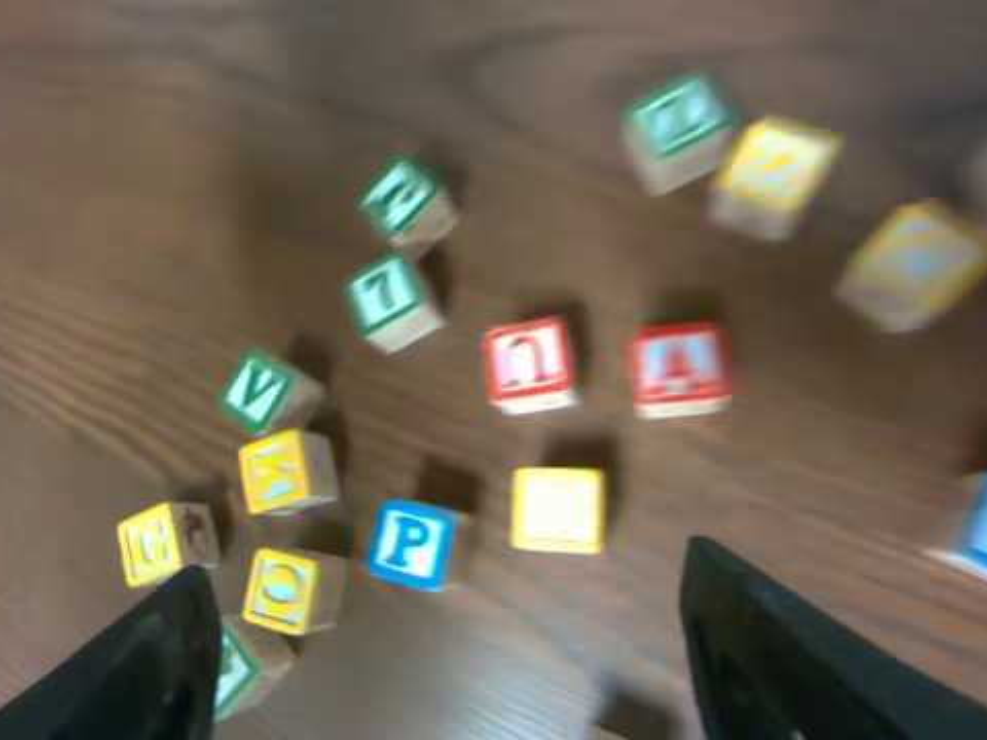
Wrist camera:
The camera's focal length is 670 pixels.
[request] Suppose someone exchanges the positions of the yellow cube at (556, 492) and the yellow-topped end cube at (772, 175); where would the yellow cube at (556, 492) sit relative to the yellow-topped end cube at (772, 175) in the photo, left or right?
[reply] Right
[request] A list of the two items meant to run from left to right was accidentally written right to left. Which item heads that mistaken list, the yellow cube at (556, 492) or the yellow-topped end cube at (772, 175)?
[reply] The yellow-topped end cube
